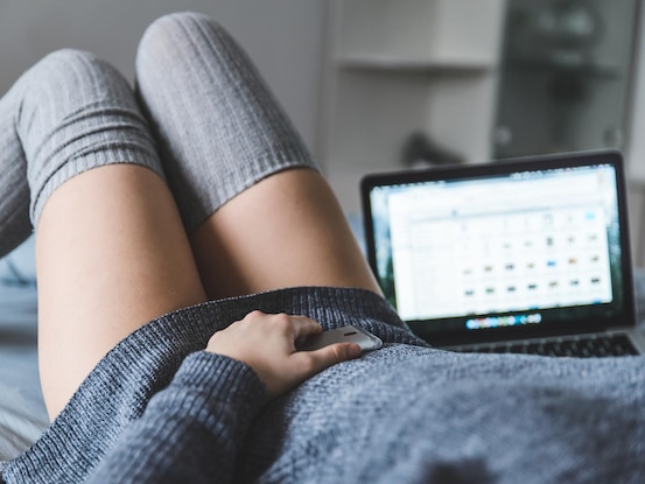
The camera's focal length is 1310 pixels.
Prompt: camera to the smartphone distance pls
Answer in metres. Number only.
Response: 1.15

Prompt: which is deeper the laptop screen or the grey thigh-high sock near (x=211, y=113)
Response: laptop screen

Prompt: Compared with pixel (x=462, y=331), is pixel (x=104, y=131) closer to the camera?
Response: Yes.

Prompt: Say the depth of pixel (x=426, y=193). Answer in metres. Number only.
Response: 1.62

Prompt: i need the depth for pixel (x=30, y=7)
Answer in metres. Number only.
Response: 2.10

